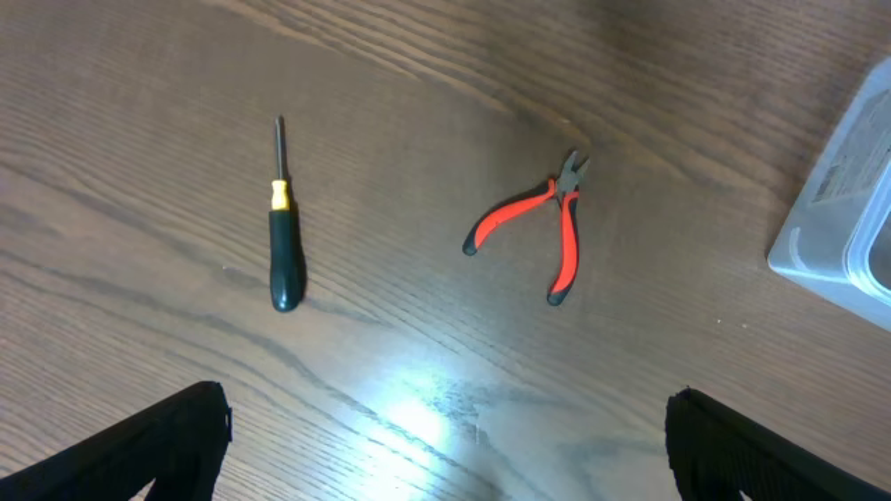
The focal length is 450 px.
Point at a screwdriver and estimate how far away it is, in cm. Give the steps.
Pixel: (286, 252)
Opposite edges: (284, 128), (288, 310)
Size in the image = √((288 − 284)² + (310 − 128)²) = 182 px
Actual size ≈ 14.4 cm
Distance from the camera = focal length × actual size / size in the image = 450 × 14.4 / 182 = 35.6 cm
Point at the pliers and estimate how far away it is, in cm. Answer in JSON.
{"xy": [558, 188], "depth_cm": 32.8}
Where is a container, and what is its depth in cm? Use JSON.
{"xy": [830, 252], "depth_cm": 24.7}
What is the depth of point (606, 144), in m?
0.33
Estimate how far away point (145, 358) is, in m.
0.36
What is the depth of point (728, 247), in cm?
31.9
